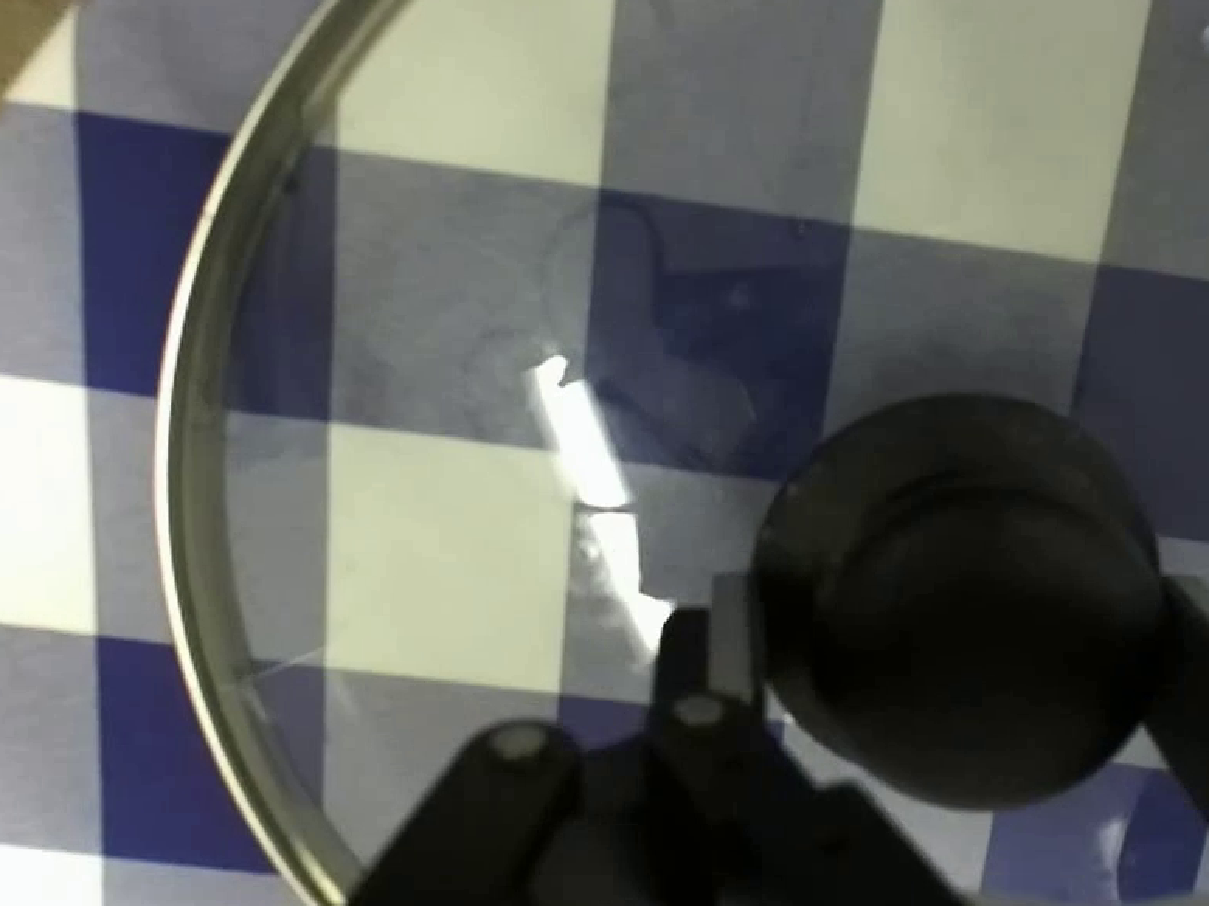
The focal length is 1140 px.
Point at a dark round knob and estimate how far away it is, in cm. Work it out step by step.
Location: (961, 594)
Endpoints: (935, 399), (988, 807)
Size in pixels = sqrt((988 - 935)**2 + (807 - 399)**2) = 411 px
Physical size ~ 5.9 cm
Depth = focal length * physical size / size in pixels = 1140 * 5.9 / 411 = 16.4 cm
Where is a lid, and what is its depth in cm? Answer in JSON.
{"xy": [692, 202], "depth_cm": 18.4}
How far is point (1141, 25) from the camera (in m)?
0.178
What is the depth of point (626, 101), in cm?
18.0
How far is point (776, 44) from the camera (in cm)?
17.8
